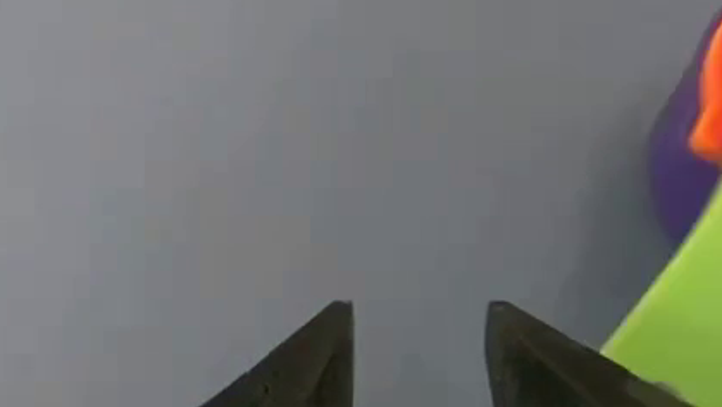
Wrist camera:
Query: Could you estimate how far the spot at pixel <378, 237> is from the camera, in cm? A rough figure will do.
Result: I'd say 19 cm.
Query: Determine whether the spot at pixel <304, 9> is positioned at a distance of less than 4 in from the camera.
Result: No
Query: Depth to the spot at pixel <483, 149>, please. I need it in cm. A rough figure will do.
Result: 19 cm from the camera.
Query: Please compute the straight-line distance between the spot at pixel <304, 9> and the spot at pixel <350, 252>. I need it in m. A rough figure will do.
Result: It's about 0.10 m.
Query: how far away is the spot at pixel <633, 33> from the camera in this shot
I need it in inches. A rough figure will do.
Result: Depth: 8 in.
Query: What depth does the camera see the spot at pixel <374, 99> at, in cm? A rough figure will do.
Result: Maybe 20 cm.
